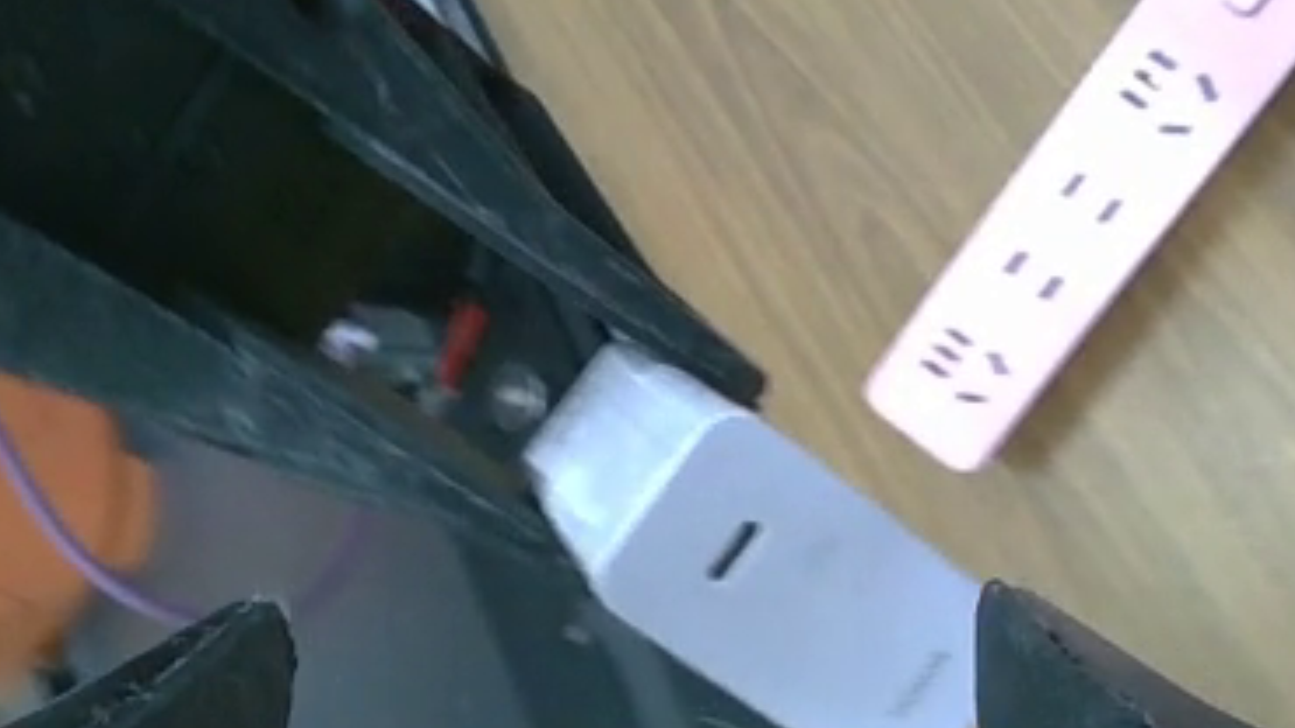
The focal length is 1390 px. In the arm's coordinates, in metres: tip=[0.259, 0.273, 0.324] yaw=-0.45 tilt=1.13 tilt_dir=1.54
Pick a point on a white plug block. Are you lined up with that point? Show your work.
White plug block: pixel (715, 537)
Going straight down, the gripper lands at: (781, 613)
Error right in the image ~ -0.005 m
Error up in the image ~ 0.010 m
Image right, in the arm's axes = (cos(yaw), sin(yaw)) = (cos(-0.45), sin(-0.45)) = (0.900, -0.435)
Image up, in the arm's axes = (-sin(yaw), cos(yaw)) = (0.435, 0.900)
Move = error right * image right + error up * image up = -0.005 * (0.900, -0.435) + 0.010 * (0.435, 0.900) = (0.000, 0.011) m
Target = tip + move = (0.259, 0.273) + (0.000, 0.011) = (0.259, 0.284) m
Distance to move = sqrt(0.000**2 + 0.011**2) = 0.011 m
Lined up (within 0.02 m)? 0.011 < 0.02, so yes
